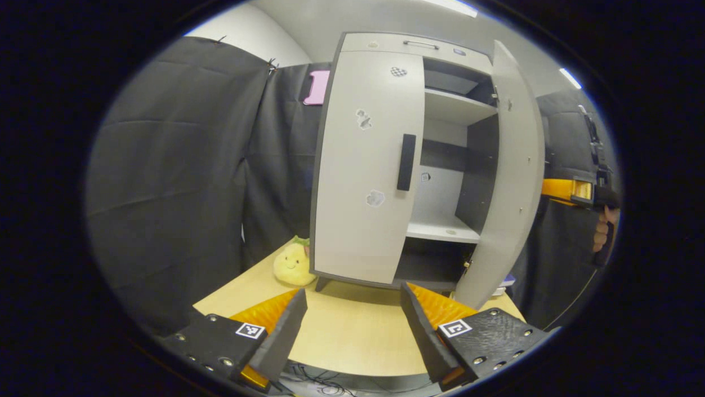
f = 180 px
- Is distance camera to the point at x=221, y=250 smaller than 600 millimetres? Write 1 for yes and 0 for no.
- 0
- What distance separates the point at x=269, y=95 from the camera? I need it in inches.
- The depth is 36.6 inches.
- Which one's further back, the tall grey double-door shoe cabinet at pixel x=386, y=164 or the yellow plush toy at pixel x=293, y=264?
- The yellow plush toy is the farther one.
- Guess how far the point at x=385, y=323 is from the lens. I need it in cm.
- I'd estimate 46.3 centimetres.
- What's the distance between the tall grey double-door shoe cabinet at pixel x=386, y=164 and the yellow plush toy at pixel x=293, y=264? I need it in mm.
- 524 millimetres
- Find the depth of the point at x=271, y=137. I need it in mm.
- Its depth is about 982 millimetres.
